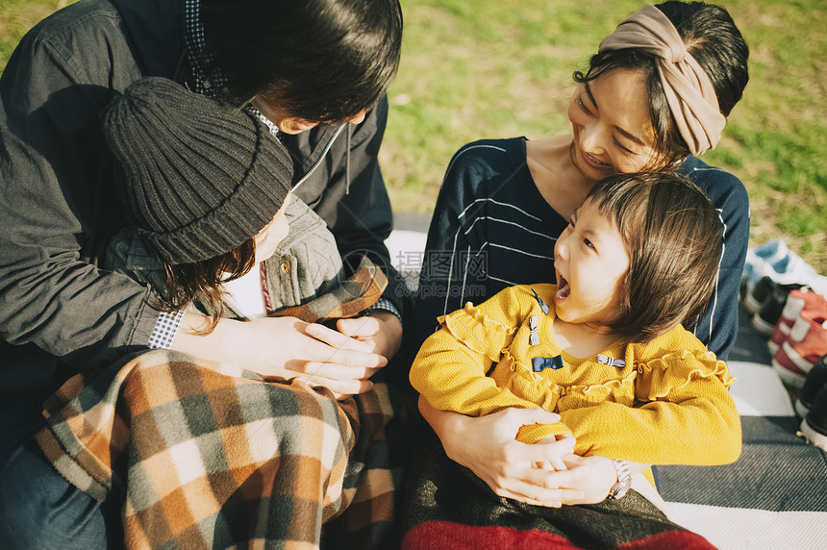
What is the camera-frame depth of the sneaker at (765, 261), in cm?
322.7
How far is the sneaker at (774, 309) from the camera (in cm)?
296.7
